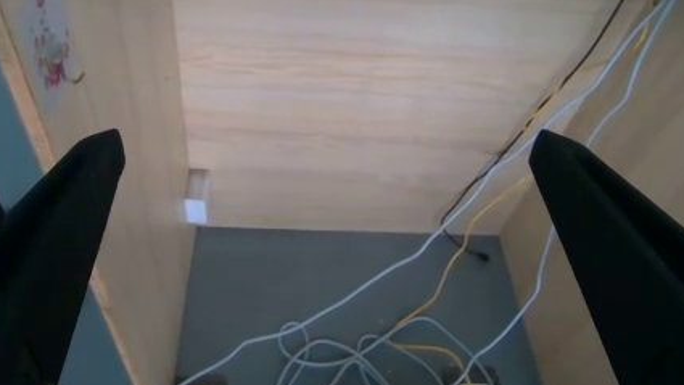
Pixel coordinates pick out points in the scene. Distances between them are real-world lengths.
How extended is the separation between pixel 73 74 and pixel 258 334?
825 millimetres

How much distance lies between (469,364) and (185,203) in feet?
2.18

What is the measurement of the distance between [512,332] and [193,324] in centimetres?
68.2

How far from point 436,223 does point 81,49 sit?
1.01 metres

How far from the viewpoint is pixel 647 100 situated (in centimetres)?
90.3

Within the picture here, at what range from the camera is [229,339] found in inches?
43.77

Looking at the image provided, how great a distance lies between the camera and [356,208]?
124.8 centimetres

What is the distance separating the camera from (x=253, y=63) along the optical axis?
915 millimetres

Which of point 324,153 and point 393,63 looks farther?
point 324,153

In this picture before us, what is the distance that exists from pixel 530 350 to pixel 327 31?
2.633ft

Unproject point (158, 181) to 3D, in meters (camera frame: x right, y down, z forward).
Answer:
(-0.267, -0.016, 0.773)

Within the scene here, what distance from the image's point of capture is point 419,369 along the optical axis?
1144 millimetres

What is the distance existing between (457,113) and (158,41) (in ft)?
1.89

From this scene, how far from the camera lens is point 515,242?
1.28 meters

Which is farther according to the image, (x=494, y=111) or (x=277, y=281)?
(x=277, y=281)

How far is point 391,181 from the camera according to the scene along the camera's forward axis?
46.63 inches

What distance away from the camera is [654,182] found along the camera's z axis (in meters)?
0.89

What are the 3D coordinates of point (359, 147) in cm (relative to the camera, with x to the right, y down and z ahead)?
(3.5, -9.0, 109.4)

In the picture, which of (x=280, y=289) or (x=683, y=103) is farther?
(x=280, y=289)

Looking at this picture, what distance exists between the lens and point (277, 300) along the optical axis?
1177 millimetres

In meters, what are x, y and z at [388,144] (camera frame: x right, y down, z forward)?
(0.092, -0.096, 1.097)

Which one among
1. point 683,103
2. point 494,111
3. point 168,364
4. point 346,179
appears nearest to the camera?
point 683,103

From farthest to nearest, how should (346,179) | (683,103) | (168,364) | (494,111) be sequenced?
(346,179), (494,111), (168,364), (683,103)
